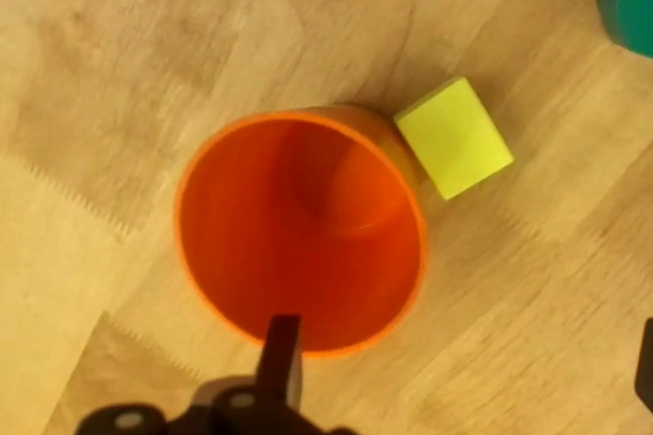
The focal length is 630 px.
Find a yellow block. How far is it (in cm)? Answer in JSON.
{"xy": [446, 125], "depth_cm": 22.2}
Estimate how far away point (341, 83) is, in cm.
25.2
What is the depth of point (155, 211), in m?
0.29
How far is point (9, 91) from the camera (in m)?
0.28
